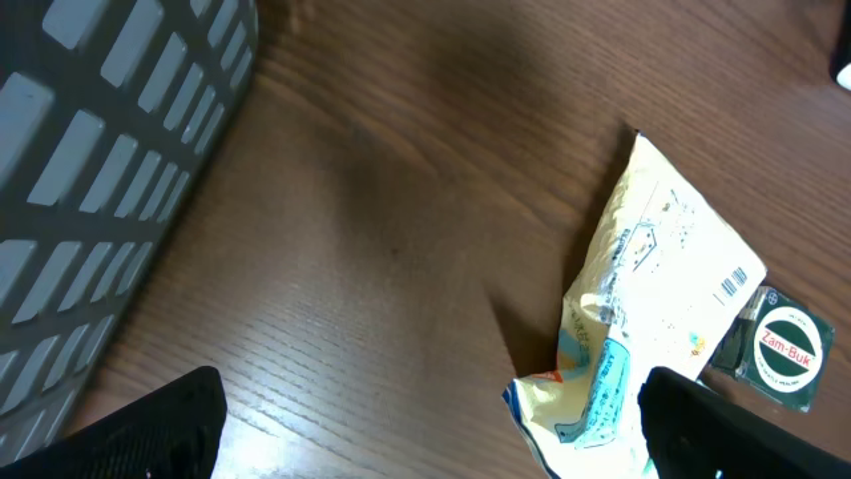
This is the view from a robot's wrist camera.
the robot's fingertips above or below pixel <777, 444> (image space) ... above
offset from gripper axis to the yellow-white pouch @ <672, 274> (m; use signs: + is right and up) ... [+0.142, -0.056]
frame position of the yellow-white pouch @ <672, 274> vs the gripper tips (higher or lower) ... higher
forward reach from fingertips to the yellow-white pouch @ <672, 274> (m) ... 0.145
